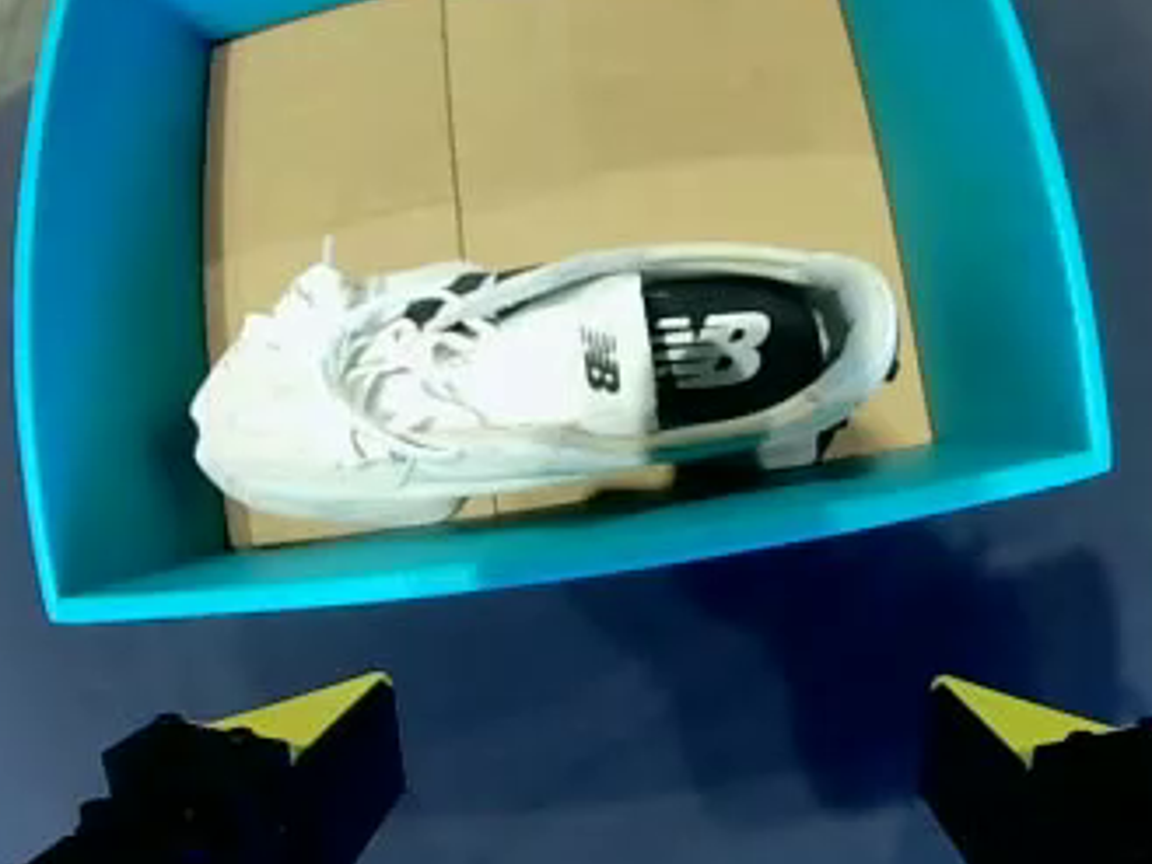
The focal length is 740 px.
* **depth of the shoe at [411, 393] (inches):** 9.7
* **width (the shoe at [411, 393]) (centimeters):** 7.2
